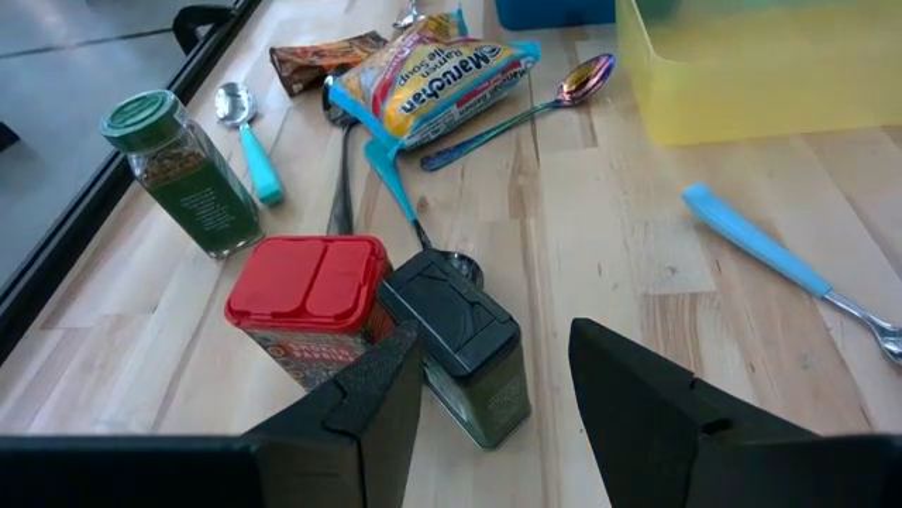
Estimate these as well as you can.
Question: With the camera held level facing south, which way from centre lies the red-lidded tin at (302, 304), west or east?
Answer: east

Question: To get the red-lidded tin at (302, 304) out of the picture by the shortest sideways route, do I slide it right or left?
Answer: left

